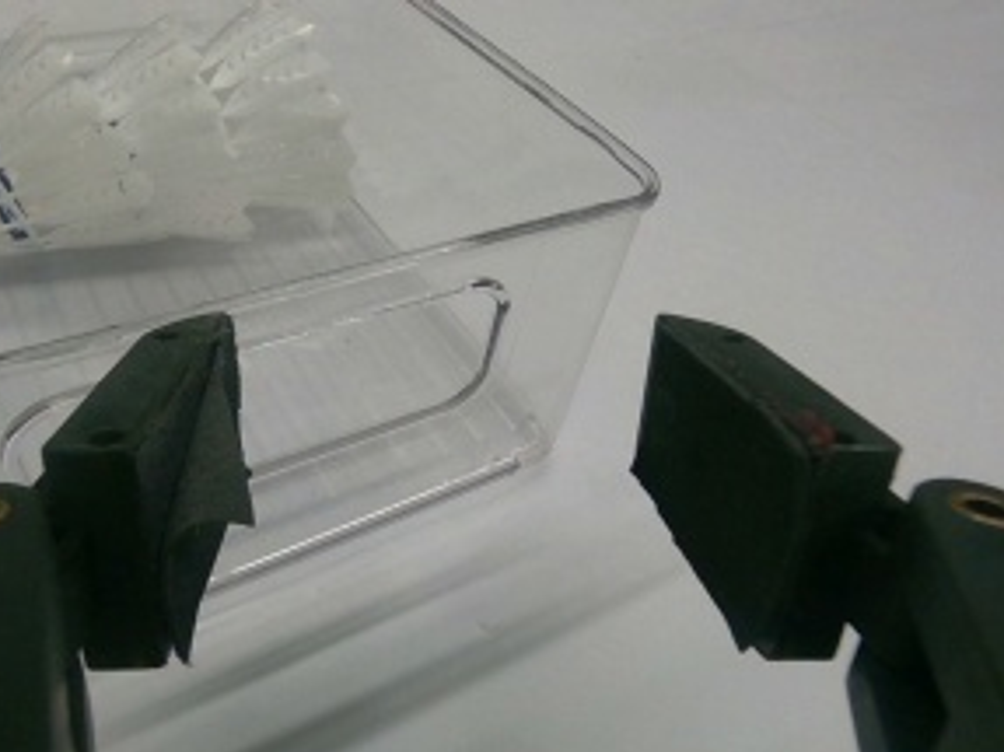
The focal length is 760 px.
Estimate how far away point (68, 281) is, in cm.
22.4
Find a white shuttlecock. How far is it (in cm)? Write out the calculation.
Pixel: (131, 152)
Opposite edges: (62, 50), (94, 247)
Size in pixels = √((94 - 62)² + (247 - 50)²) = 200 px
Physical size ≈ 5.1 cm
Depth = focal length · physical size / size in pixels = 760 · 5.1 / 200 = 19.4 cm
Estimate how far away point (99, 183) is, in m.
0.205
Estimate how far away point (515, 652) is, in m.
0.163
